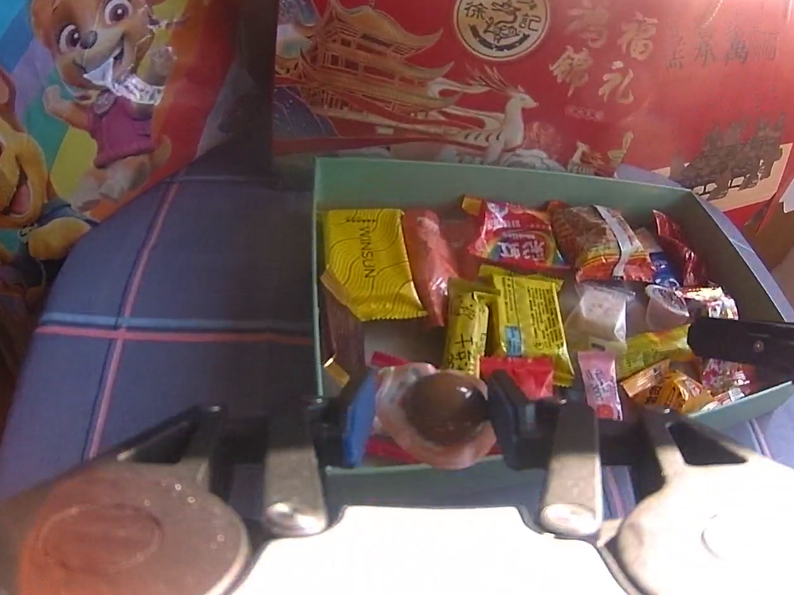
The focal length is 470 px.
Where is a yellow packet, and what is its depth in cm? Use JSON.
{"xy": [366, 274], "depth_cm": 31.4}
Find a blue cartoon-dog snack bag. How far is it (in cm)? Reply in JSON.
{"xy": [78, 71], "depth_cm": 25.1}
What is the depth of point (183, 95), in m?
0.328
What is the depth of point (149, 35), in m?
0.280
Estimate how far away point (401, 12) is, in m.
0.294
